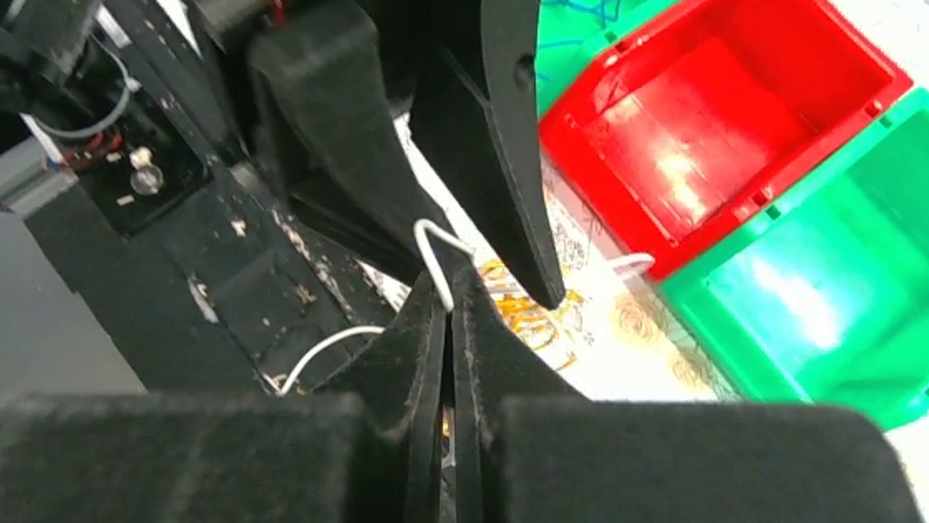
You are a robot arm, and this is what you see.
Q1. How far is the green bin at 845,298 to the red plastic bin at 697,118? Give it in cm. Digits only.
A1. 15

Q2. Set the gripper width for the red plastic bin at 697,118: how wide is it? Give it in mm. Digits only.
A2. 120

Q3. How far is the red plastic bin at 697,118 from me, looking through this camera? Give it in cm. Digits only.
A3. 44

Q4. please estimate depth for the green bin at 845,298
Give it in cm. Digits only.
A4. 40

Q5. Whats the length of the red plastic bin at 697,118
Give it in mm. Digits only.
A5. 182

